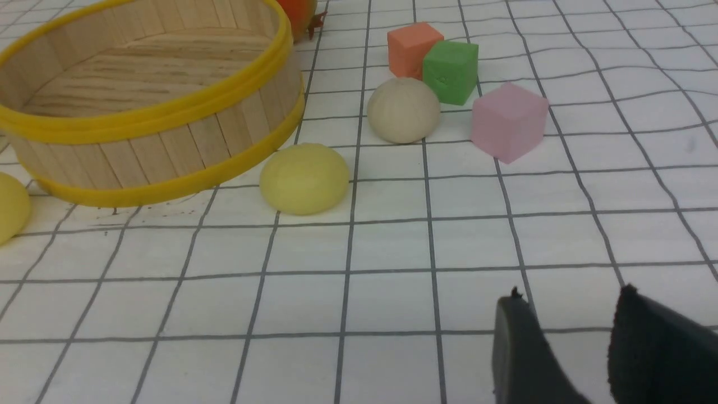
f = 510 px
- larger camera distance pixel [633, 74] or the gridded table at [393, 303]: pixel [633, 74]
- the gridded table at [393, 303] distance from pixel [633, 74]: 292mm
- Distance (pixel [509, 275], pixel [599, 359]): 62mm
